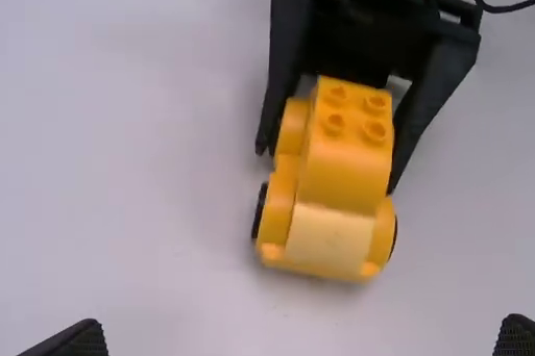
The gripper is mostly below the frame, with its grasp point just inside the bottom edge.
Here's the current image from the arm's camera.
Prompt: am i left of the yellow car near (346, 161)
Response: Yes

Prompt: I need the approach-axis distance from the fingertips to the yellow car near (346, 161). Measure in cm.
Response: Around 7.1 centimeters forward.

